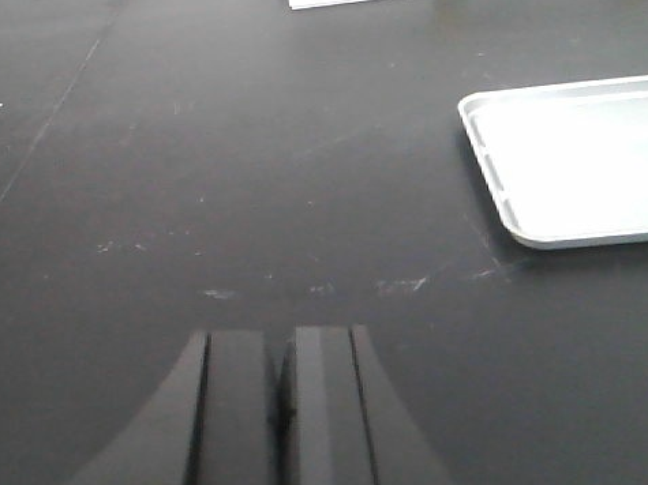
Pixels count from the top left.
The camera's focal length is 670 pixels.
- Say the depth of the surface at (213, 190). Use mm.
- Roughly 391 mm.
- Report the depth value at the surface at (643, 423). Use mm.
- Maybe 252 mm.
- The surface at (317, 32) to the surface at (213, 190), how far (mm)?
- My estimate is 229 mm.
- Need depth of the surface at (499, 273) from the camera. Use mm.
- Depth: 315 mm.
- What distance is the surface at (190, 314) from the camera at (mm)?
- Roughly 314 mm from the viewpoint.
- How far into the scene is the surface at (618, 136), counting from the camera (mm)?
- Depth: 383 mm.
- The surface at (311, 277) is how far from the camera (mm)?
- Roughly 325 mm from the viewpoint.
